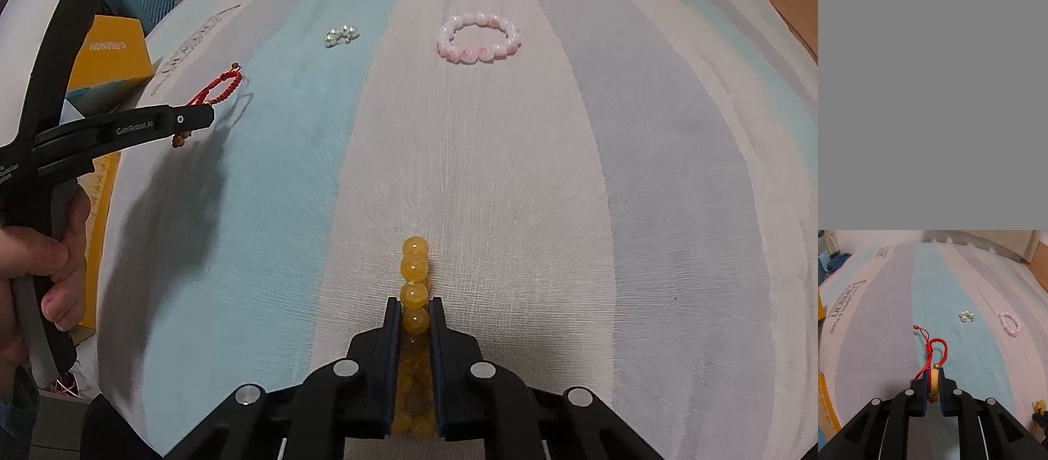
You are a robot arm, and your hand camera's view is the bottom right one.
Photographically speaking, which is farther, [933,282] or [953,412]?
[933,282]

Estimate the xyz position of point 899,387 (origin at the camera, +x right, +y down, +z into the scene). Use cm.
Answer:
(-4.5, 5.8, 13.5)

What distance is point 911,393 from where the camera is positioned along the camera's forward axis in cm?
7.4

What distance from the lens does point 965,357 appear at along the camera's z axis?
0.165 metres

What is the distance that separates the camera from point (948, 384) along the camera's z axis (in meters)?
0.087

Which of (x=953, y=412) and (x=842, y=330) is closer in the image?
(x=953, y=412)

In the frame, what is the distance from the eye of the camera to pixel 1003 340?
189 mm

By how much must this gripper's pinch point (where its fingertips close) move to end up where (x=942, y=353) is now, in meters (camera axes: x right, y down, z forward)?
(0.015, -0.022, 0.035)

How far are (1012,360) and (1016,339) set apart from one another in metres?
0.061

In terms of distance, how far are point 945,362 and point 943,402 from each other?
9.2 centimetres

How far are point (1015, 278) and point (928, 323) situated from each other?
745mm

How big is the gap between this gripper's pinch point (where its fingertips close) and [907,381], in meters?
0.039

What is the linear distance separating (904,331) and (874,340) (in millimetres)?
55

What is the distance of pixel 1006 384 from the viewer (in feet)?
0.475

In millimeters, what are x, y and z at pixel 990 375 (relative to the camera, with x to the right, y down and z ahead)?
(91, 48, 153)

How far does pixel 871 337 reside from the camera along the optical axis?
17.2 cm

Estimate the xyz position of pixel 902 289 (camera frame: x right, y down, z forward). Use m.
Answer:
(-0.079, -0.146, 0.254)

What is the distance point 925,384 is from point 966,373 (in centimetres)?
8.6

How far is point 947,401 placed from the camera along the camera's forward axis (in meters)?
0.069

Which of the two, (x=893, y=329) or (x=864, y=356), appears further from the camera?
(x=893, y=329)

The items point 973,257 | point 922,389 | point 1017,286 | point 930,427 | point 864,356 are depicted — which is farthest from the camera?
point 973,257

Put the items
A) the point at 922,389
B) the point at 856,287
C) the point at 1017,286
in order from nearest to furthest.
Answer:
the point at 922,389, the point at 856,287, the point at 1017,286

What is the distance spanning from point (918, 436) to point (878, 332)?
17.9 cm

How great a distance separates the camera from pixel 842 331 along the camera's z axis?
0.173 metres

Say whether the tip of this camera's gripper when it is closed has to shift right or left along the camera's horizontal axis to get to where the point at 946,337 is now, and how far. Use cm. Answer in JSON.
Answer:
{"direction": "right", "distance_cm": 2.2}

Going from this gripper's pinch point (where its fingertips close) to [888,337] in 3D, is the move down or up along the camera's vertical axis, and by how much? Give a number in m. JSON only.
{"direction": "up", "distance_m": 0.049}

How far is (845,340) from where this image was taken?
0.535ft
